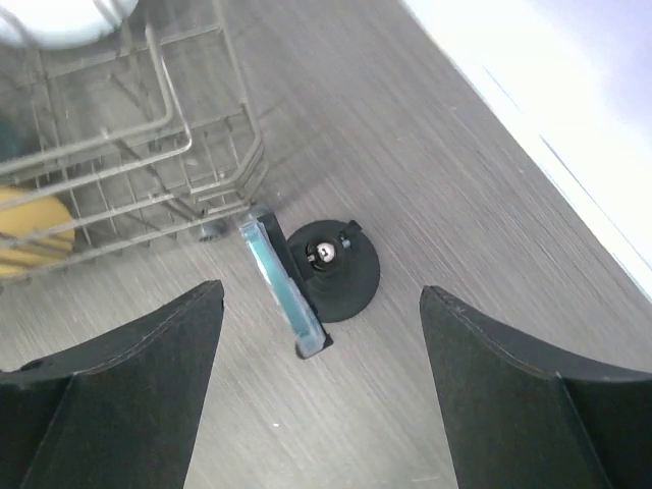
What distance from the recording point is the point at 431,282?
1.450 feet

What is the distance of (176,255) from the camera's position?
1.461ft

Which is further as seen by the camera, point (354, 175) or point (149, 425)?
point (354, 175)

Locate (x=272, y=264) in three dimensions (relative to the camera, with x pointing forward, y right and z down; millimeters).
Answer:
(193, -27, 10)

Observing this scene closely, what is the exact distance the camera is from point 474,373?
95 millimetres

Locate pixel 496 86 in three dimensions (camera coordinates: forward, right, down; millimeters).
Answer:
(483, 206, -193)

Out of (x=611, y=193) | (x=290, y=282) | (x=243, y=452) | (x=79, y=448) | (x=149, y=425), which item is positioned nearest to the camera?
(x=79, y=448)

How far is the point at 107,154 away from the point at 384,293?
1.160ft

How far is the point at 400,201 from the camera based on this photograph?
0.455 m

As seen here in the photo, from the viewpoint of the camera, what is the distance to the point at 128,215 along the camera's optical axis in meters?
0.431

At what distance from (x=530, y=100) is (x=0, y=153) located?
0.588 meters

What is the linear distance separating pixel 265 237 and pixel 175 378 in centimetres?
10.2

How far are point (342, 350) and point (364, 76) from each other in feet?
1.052

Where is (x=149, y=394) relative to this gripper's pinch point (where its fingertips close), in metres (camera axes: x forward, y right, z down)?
(-0.060, -0.037, 0.016)

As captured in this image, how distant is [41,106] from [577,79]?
596mm

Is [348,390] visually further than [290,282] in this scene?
Yes

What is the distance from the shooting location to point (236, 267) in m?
0.444

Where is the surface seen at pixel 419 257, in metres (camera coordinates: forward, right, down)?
(0.446, 0.102, 0.015)

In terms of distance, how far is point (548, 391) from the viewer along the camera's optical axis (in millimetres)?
62

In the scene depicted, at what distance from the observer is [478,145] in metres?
0.465

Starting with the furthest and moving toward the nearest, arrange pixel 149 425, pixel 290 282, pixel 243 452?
pixel 243 452
pixel 290 282
pixel 149 425

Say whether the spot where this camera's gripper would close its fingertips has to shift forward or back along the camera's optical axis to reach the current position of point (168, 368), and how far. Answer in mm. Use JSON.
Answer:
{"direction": "back", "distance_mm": 50}

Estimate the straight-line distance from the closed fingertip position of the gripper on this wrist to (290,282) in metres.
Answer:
0.048

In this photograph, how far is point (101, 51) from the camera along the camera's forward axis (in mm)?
469

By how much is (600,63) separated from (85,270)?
57.5cm

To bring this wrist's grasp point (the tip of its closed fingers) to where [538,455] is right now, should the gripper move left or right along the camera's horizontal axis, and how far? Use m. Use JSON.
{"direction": "right", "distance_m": 0.039}

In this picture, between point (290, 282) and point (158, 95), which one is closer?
point (290, 282)
